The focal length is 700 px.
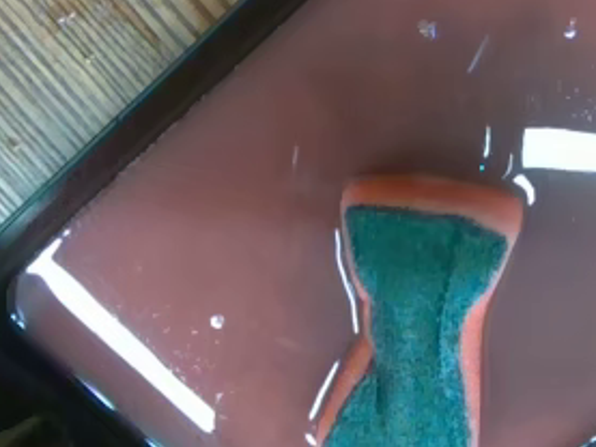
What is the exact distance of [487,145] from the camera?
0.679 feet

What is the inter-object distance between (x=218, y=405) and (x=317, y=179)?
3.41 inches

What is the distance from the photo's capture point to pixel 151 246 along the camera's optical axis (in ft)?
0.761

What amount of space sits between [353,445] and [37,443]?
13.7cm

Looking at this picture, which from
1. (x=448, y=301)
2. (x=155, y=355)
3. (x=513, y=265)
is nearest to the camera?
(x=448, y=301)

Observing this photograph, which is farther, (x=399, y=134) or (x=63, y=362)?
(x=63, y=362)

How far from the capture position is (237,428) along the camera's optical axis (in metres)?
0.247

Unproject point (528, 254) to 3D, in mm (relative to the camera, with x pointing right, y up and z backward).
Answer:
(73, -10, -215)

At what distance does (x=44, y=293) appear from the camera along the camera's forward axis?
9.50 inches

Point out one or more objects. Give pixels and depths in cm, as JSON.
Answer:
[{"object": "sponge", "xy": [422, 347], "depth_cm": 19.8}]

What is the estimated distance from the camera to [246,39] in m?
0.207

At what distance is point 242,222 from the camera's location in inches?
8.87

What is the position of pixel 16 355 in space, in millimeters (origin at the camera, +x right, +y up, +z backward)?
(-88, -42, -241)

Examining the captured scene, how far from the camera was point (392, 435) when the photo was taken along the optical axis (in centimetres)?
20.6

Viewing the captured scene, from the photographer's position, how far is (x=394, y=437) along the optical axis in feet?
0.675

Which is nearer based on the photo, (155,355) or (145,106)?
(145,106)

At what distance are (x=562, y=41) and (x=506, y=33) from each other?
17mm

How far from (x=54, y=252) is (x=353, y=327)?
0.320 ft
